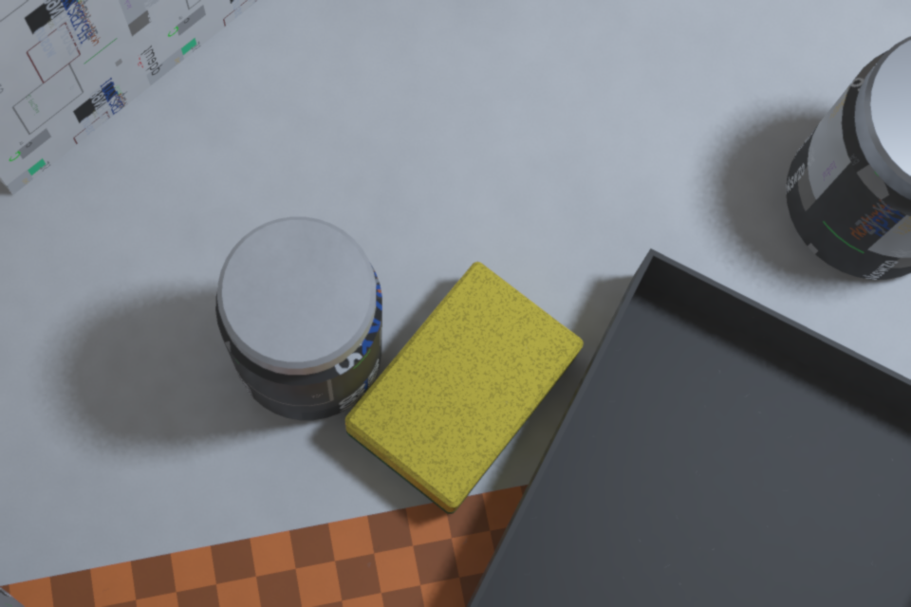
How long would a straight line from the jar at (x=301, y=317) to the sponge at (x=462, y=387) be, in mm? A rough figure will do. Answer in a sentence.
Measured point to point, the jar at (x=301, y=317) and the sponge at (x=462, y=387) are 97 mm apart.
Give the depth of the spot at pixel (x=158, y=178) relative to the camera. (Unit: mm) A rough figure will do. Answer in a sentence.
The spot at pixel (x=158, y=178) has a depth from the camera of 636 mm.
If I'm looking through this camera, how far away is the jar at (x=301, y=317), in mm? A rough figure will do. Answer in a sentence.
The jar at (x=301, y=317) lies at roughly 521 mm from the camera.
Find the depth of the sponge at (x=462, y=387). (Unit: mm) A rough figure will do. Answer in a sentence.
Seen from the camera, the sponge at (x=462, y=387) lies at a depth of 590 mm.
